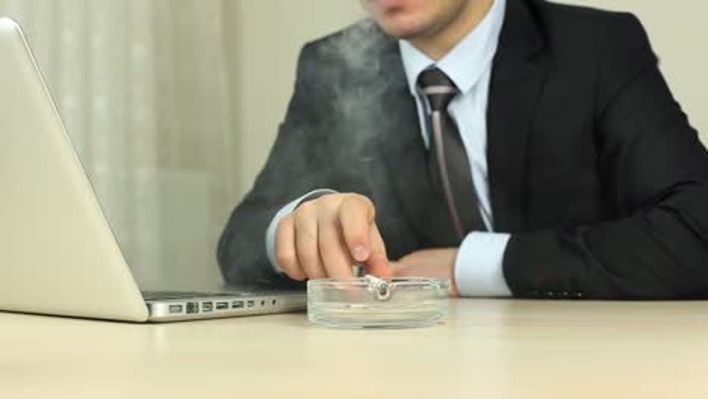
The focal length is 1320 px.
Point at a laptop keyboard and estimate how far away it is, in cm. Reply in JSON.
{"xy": [186, 295], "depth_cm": 117.8}
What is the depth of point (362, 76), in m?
1.949
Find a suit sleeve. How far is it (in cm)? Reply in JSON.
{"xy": [277, 185], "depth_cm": 159.4}
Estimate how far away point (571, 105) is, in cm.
198.5
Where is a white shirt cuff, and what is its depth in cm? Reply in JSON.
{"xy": [277, 222], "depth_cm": 134.9}
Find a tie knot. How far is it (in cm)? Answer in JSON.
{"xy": [437, 88], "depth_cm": 203.0}
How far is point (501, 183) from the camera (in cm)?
201.7
